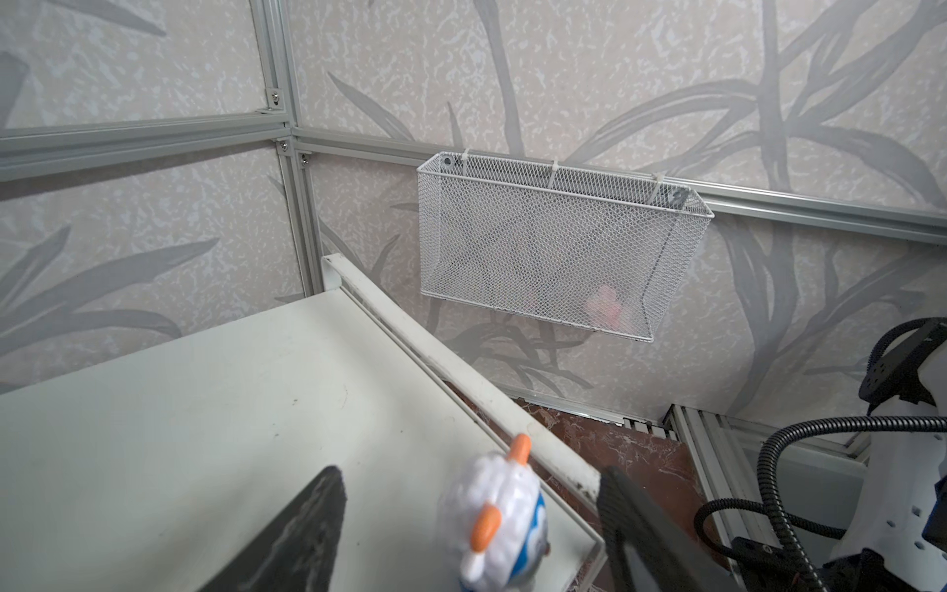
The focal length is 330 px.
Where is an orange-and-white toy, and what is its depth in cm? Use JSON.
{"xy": [491, 512], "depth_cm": 7.5}
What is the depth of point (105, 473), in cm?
11.7
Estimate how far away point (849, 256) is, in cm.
45.5
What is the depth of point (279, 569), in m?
0.065
